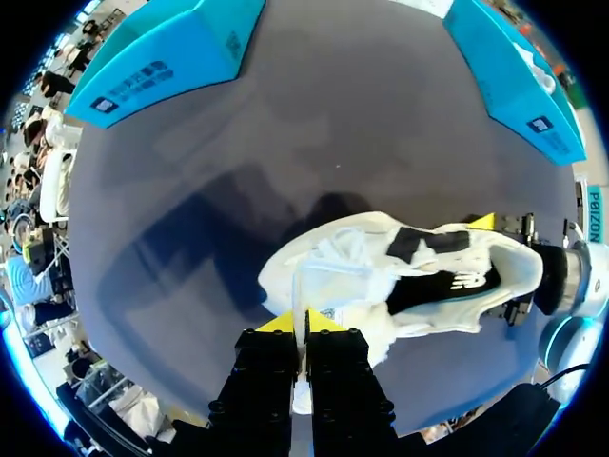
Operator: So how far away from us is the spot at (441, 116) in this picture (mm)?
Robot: ~193 mm
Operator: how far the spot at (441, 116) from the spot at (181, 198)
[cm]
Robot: ~36.9 cm
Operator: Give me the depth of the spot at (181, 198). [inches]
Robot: ~8.9 in
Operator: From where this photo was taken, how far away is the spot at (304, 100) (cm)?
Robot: ~20.8 cm
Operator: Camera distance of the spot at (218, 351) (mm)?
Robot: ~236 mm
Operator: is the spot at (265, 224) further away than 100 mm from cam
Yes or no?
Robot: Yes
